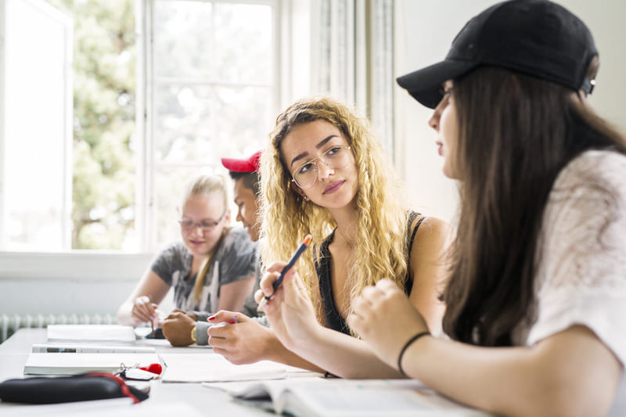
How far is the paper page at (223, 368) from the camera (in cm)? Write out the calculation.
Edge pixels: (164, 368), (286, 368)
Real size ≈ 26.2 cm
Size in pixels = 286 − 164 = 122 px
Focal length ≈ 600 px
Depth = focal length × real size ÷ size in pixels = 600 × 26.2 ÷ 122 = 128.9 cm
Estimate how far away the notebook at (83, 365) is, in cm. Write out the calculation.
Edge pixels: (25, 363), (160, 363)
Real size ≈ 29.7 cm
Size in pixels = 160 − 25 = 135 px
Depth = focal length × real size ÷ size in pixels = 600 × 29.7 ÷ 135 = 132.0 cm
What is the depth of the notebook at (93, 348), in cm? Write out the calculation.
Edge pixels: (31, 348), (154, 348)
Real size ≈ 31.4 cm
Size in pixels = 154 − 31 = 123 px
Depth = focal length × real size ÷ size in pixels = 600 × 31.4 ÷ 123 = 153.2 cm
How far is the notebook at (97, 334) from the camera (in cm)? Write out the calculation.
Edge pixels: (47, 332), (135, 334)
Real size ≈ 29.8 cm
Size in pixels = √((135 − 47)² + (334 − 332)²) = 88 px
Depth = focal length × real size ÷ size in pixels = 600 × 29.8 ÷ 88 = 203.2 cm
